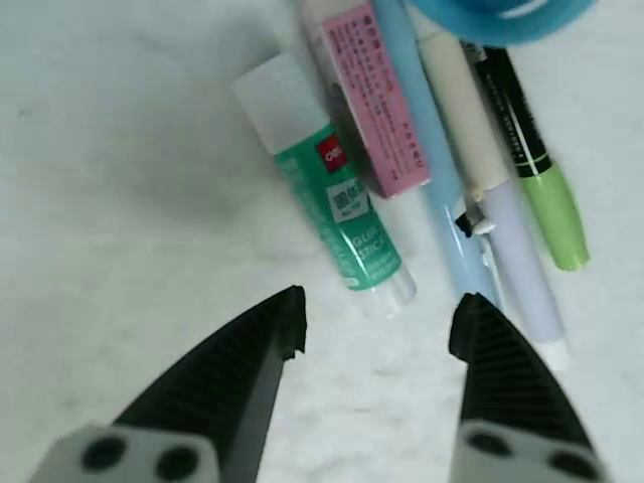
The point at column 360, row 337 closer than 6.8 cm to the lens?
no
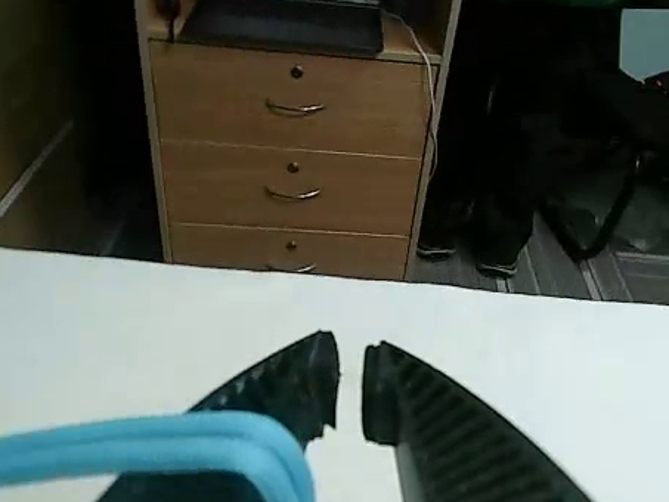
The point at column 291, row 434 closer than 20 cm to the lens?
yes
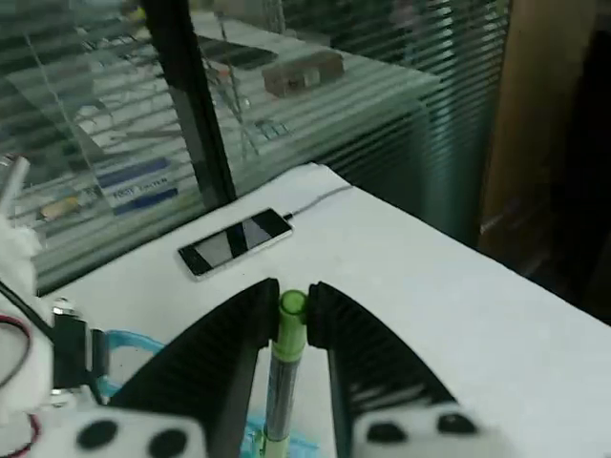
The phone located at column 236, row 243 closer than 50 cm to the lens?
no
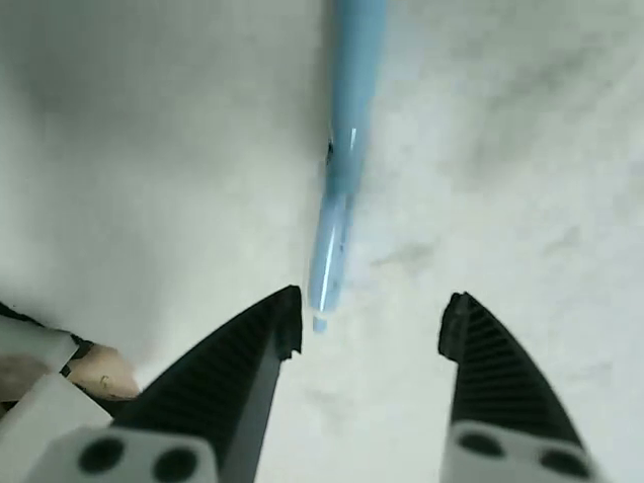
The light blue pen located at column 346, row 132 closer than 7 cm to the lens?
no
